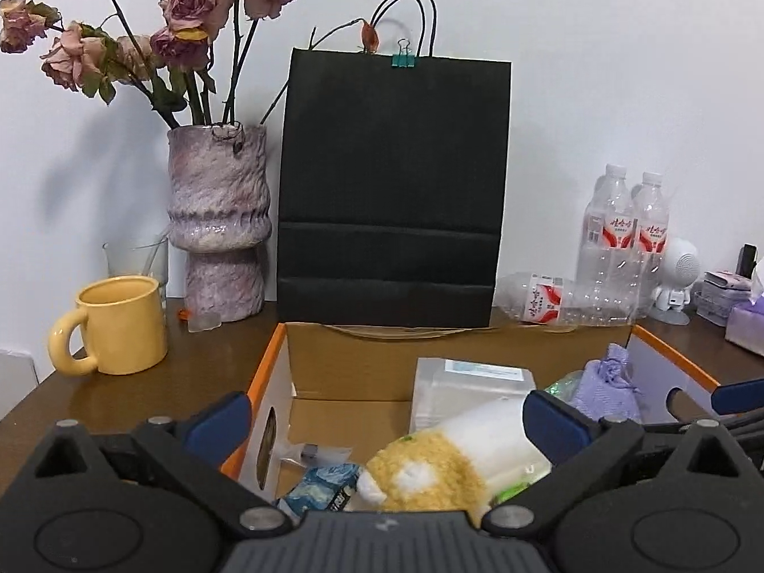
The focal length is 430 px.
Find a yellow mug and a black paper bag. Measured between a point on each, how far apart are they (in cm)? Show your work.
Yellow mug: at (120, 312), depth ≈ 34.6 cm
Black paper bag: at (392, 168), depth ≈ 45.7 cm
Offset across the image ≈ 30.1 cm
Depth offset = 45.7 − 34.6 = 11.1 cm
Distance = √(offset across the image² + depth offset²) = √(30.1² + 11.1²) = 32.1 cm
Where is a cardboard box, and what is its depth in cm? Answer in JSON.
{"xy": [322, 384], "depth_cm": 35.3}
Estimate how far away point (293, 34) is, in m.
0.498
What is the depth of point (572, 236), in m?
0.605
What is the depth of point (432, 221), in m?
0.473
